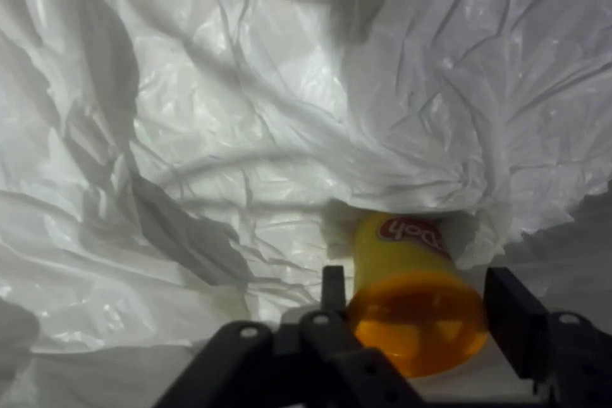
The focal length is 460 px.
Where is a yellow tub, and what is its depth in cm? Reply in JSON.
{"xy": [397, 255], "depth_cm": 16.7}
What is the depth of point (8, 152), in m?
0.148
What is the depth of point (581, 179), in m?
0.185
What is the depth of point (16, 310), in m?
0.160
